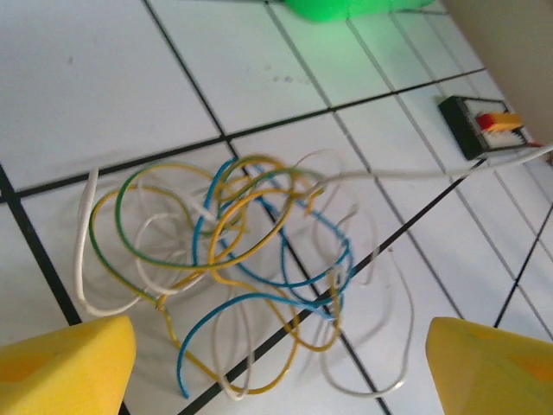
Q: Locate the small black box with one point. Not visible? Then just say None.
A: <483, 125>
